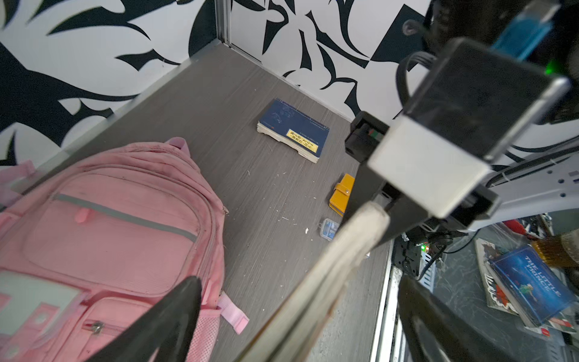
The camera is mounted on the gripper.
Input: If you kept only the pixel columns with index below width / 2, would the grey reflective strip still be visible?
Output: yes
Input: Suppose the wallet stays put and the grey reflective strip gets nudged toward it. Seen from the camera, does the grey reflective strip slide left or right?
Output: right
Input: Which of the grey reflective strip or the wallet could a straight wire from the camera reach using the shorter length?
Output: the grey reflective strip
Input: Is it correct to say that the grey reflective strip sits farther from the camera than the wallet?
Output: no
